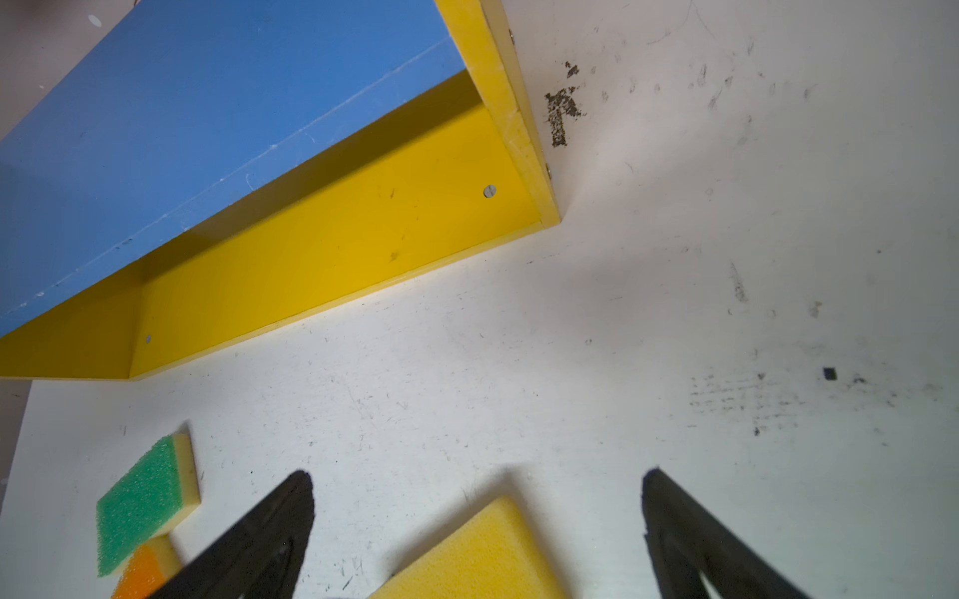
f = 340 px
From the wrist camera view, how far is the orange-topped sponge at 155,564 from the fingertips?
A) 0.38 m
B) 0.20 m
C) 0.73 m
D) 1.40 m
A
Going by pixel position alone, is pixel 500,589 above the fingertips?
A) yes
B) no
B
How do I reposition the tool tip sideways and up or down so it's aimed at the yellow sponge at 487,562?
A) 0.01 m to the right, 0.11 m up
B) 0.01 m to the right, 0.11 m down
B
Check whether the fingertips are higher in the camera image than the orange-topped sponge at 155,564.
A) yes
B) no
A
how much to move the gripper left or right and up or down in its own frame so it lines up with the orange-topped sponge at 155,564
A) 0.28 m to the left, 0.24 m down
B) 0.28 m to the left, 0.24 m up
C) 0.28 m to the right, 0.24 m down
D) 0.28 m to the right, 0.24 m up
A
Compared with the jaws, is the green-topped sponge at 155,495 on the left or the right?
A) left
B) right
A
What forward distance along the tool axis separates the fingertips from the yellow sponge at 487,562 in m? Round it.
0.04 m
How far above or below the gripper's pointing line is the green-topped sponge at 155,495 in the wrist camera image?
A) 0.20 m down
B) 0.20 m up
A
